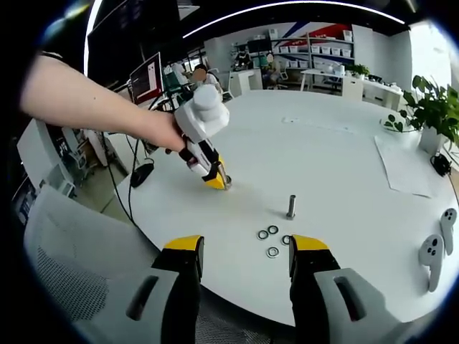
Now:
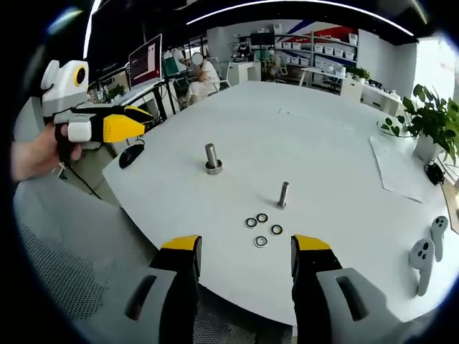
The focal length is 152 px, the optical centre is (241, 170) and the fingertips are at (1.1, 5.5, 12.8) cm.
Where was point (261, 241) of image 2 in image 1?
[272, 252]
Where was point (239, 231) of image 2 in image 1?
[250, 244]
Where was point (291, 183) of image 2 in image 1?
[298, 194]
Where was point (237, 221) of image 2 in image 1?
[248, 233]
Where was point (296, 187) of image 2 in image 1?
[303, 197]
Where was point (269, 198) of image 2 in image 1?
[278, 210]
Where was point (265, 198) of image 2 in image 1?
[274, 210]
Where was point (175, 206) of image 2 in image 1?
[188, 223]
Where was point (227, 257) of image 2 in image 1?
[241, 268]
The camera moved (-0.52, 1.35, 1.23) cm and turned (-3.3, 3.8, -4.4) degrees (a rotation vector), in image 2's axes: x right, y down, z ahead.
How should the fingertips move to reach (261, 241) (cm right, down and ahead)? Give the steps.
Same point in image 1: (272, 252)
Lens distortion: too large to triangulate
Depth by eye ≈ 21.7 cm
Right of the camera ≈ 3.0 cm
Down from the camera ≈ 11.0 cm
From the fingertips = (right, down, depth) − fingertips = (3.0, 11.0, 21.7) − (1.1, 5.5, 12.8) = (1.9, 5.5, 8.9) cm
Between the fingers? no
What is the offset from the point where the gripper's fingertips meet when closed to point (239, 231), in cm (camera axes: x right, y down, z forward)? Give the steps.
Same point in image 1: (250, 244)
Lens distortion: small
Corrected for the turn = (250, 244) rotated by (3.3, -3.8, 4.4) degrees = (235, 234)
Disparity in x = 235 − 239 = -4 px, too small to triangulate
Depth by eye ≈ 23.2 cm
Right of the camera ≈ -0.4 cm
Down from the camera ≈ 9.9 cm
From the fingertips = (right, down, depth) − fingertips = (-0.4, 9.9, 23.2) − (1.1, 5.5, 12.8) = (-1.5, 4.4, 10.4) cm
Between the fingers? no
